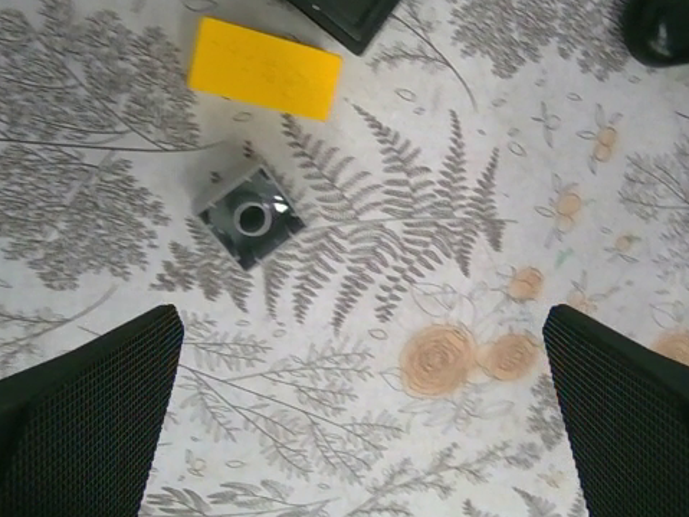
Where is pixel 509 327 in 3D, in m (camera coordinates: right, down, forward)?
(0.083, 0.035, 0.308)

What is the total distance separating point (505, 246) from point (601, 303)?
0.230 feet

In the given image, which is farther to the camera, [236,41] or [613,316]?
[613,316]

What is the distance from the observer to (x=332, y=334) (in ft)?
0.93

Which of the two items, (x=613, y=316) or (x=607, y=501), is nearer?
(x=607, y=501)

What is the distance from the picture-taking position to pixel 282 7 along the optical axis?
0.23 metres

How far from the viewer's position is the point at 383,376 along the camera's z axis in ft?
0.98

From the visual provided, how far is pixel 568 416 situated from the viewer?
0.13 metres

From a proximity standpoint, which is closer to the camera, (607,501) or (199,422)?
(607,501)

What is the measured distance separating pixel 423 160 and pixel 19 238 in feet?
0.54

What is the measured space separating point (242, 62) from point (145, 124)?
4.9cm

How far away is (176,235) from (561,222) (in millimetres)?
179

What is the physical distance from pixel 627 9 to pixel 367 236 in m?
0.15

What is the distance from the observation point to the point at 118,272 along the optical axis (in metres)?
0.25

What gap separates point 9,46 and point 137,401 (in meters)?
0.15

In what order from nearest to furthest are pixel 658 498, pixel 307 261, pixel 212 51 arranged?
pixel 658 498
pixel 212 51
pixel 307 261

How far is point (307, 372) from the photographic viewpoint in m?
0.29

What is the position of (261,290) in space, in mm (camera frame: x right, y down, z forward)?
(-35, 13, 268)

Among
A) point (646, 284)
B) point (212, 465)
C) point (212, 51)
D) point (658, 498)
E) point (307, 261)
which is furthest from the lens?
point (646, 284)

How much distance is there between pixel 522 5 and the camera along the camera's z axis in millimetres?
254

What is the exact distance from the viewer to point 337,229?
10.53 inches

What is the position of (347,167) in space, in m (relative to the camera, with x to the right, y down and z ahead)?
(0.001, -0.038, 0.259)

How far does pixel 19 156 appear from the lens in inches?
8.94
